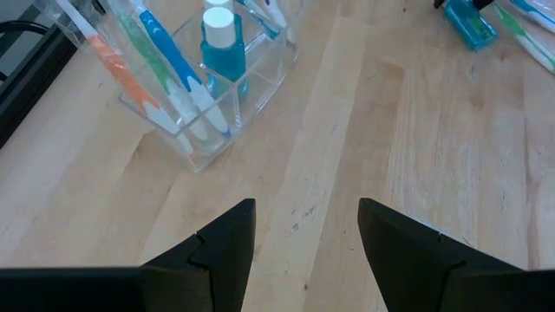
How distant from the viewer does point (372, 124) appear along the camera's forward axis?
0.292 metres

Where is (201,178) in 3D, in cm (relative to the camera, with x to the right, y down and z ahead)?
(-7.2, 1.9, 25.9)

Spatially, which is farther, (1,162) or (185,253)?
(1,162)

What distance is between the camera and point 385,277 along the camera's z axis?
8.4 cm

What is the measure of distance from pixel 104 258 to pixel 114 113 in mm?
136

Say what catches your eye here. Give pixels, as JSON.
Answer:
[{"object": "clear compartmented station", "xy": [195, 82]}]

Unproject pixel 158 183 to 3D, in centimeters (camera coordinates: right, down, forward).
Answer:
(-11.0, 2.2, 25.5)

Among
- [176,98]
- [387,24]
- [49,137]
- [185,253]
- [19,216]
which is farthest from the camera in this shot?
[387,24]

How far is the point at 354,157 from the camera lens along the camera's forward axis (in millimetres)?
277

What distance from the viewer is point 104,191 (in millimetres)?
248

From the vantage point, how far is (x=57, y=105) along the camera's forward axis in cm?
27.5

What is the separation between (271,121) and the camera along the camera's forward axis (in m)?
0.285

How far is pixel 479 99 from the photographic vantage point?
312 millimetres

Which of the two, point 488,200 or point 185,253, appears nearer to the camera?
point 185,253

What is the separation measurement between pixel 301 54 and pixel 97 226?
265 mm

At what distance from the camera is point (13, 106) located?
0.841 ft

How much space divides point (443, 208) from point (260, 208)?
0.173 m

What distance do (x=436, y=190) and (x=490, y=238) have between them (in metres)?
0.063
